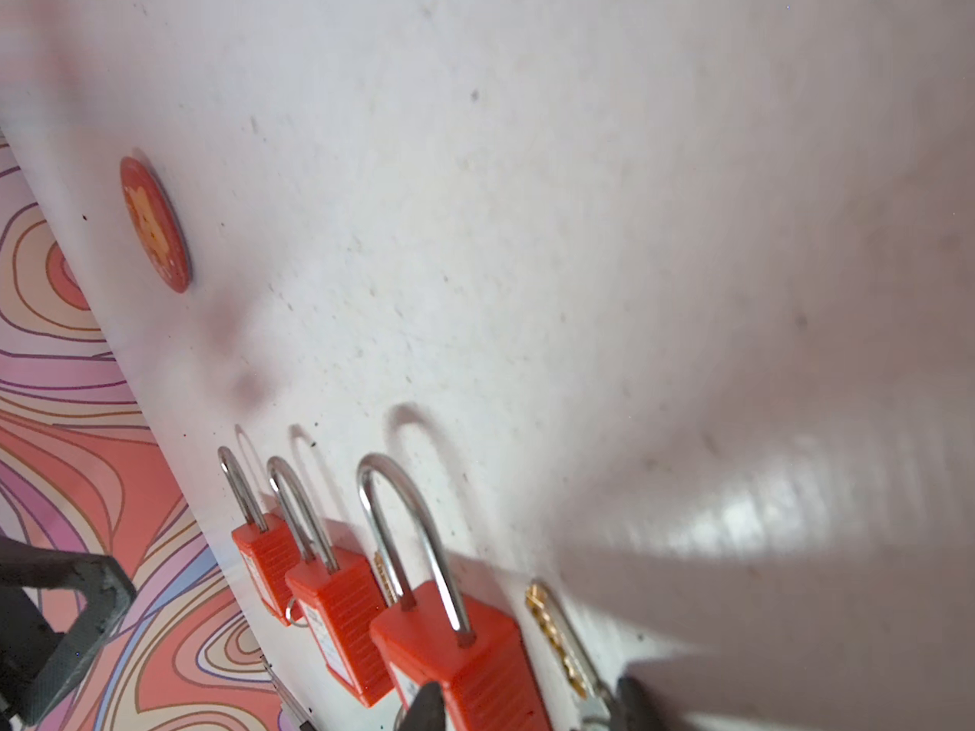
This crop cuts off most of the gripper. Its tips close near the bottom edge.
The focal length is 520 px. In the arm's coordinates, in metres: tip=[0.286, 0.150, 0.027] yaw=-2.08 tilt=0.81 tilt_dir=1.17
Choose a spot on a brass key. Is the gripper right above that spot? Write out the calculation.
Brass key: at (557, 640)
Spot straight below the gripper: (568, 653)
Error right in the image ≈ -0.003 m
Error up in the image ≈ 0.002 m
Image right, in the arm's axes = (cos(yaw), sin(yaw)) = (cos(-2.08), sin(-2.08)) = (-0.487, -0.873)
Image up, in the arm's axes = (-sin(yaw), cos(yaw)) = (0.873, -0.487)
Move = error right × image right + error up × image up = -0.003 × (-0.487, -0.873) + 0.002 × (0.873, -0.487) = (0.003, 0.002) m
New position = tip + move = (0.286, 0.150) + (0.003, 0.002) = (0.289, 0.152) m
Length of the move = √(0.003² + 0.002²) = 0.004 m
Lined up (within 0.02 m)? 0.004 < 0.02, so yes
